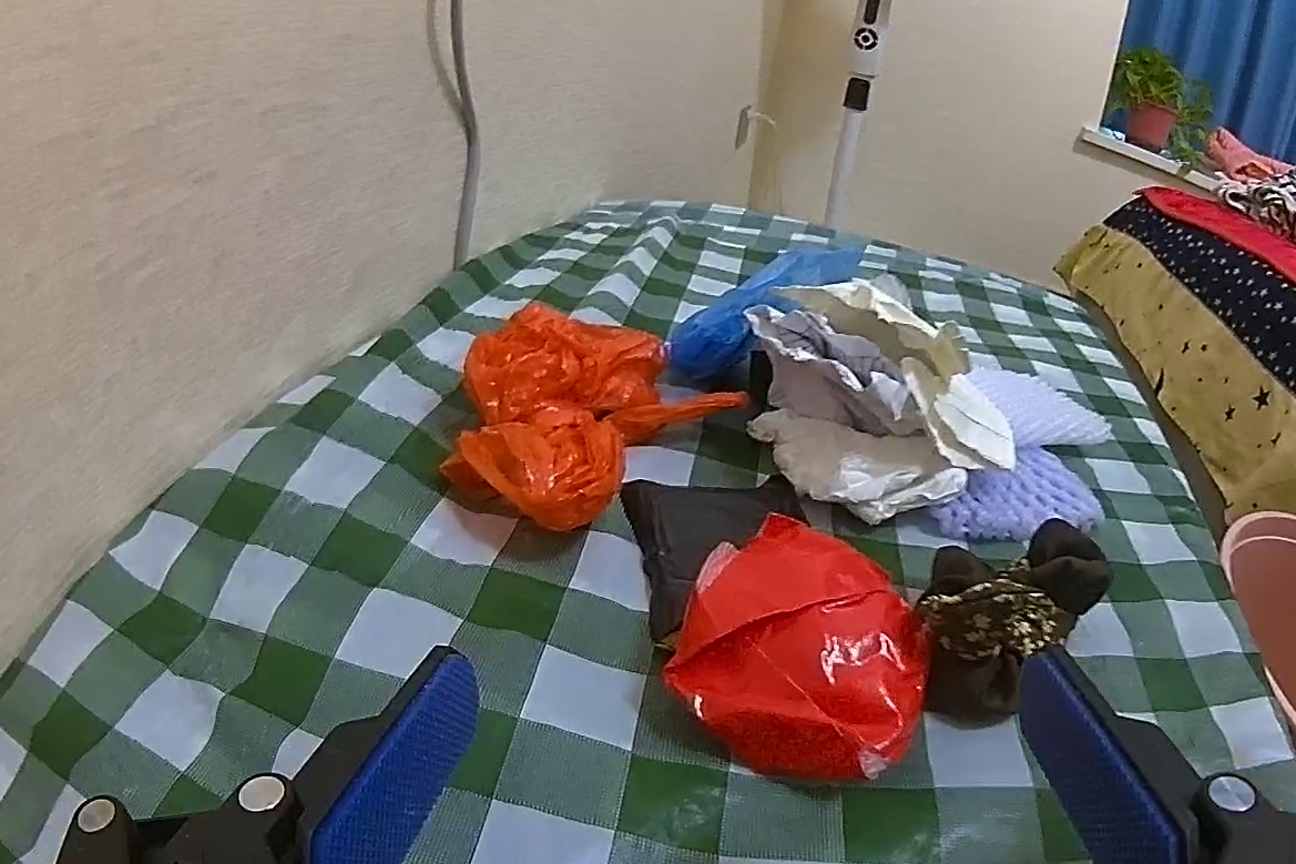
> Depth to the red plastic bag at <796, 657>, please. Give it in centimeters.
The depth is 18.3 cm.
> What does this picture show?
A gripper with two blue-padded fingers reaches over a green and white checked cloth scattered with crumpled plastic bags, paper and pieces of fabric, with a plant by a window in the background.
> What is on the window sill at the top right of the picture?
It is a green leafy plant in a reddish pot.
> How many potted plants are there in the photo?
One
